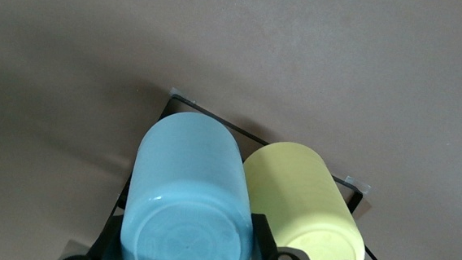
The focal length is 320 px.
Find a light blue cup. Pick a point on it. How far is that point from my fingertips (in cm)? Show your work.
Where the fingertips would meet: at (189, 228), depth ~ 16.4 cm
Light blue cup: at (185, 238), depth ~ 13.0 cm
Ahead = object depth - fingertip depth = 13.0 - 16.4 = -3.4 cm
Right of the fingertips ~ 0.1 cm
Down from the fingertips ~ -0.9 cm
Distance = sqrt(ahead**2 + right**2 + down**2) = sqrt((-3.4)**2 + 0.1**2 + (-0.9)**2) = 3.5 cm
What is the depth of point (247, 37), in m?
0.303
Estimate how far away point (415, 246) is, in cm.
36.3
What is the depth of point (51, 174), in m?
0.327
